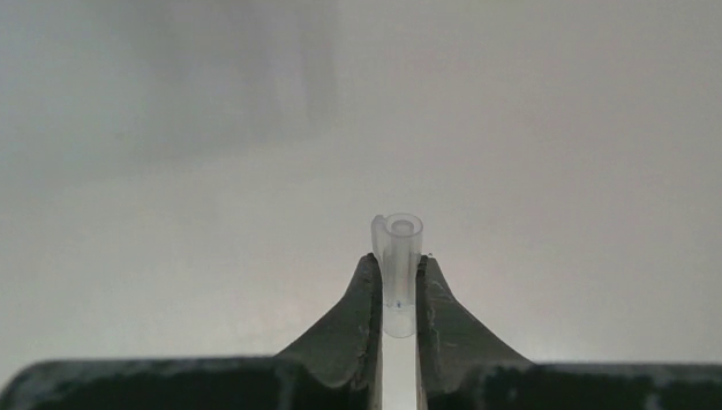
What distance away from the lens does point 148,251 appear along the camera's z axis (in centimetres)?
19.0

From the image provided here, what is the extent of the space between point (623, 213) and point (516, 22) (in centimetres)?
12.1

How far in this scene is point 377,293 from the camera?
0.11 metres

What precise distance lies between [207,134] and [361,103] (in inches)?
2.34

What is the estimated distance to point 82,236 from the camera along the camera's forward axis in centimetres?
18.2

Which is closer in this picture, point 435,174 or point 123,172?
point 123,172

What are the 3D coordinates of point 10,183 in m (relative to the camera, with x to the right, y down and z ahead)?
(-0.113, -0.007, 0.172)

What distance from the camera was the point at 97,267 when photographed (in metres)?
0.19

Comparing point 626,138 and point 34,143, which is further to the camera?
point 626,138

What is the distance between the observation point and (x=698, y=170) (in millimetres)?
265

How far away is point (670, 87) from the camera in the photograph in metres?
0.24

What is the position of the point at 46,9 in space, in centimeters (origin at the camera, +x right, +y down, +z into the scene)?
(-9.7, -6.0, 16.3)

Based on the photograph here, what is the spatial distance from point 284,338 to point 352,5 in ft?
0.45

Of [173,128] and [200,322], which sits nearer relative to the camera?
[173,128]

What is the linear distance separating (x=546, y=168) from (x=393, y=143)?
0.08 metres

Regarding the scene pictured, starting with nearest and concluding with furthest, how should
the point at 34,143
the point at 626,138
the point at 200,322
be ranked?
the point at 34,143 < the point at 200,322 < the point at 626,138

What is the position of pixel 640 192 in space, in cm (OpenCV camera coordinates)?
(15.2, -0.7, 25.6)

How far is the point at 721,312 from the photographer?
0.30 meters

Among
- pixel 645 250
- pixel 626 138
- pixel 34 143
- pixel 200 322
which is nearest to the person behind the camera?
pixel 34 143

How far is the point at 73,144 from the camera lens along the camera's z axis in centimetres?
17.4

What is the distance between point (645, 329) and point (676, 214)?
73 mm

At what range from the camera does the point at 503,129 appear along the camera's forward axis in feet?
0.72

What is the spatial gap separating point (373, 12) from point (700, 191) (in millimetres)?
219
